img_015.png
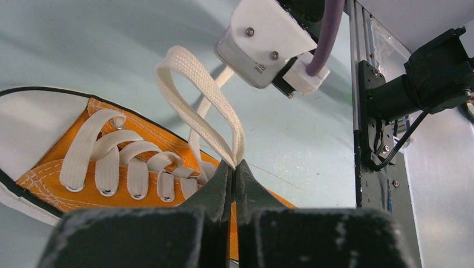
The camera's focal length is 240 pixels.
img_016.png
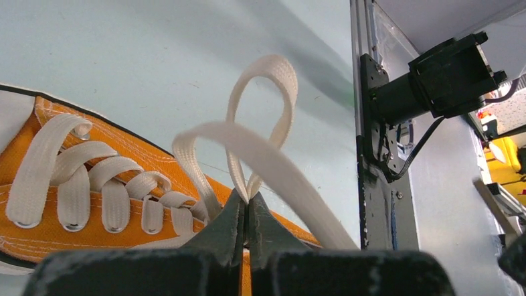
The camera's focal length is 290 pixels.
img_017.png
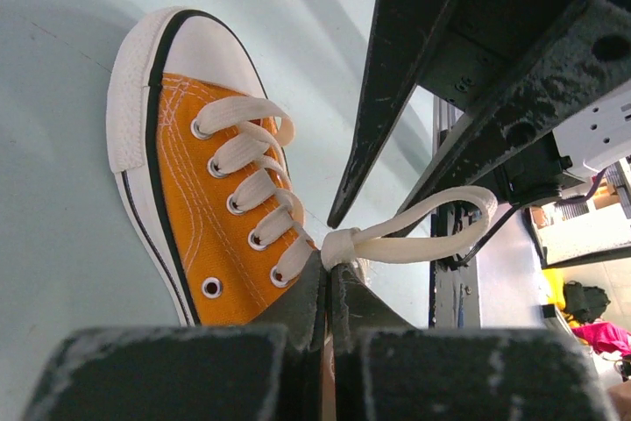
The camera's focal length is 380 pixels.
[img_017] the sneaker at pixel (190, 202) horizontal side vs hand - left
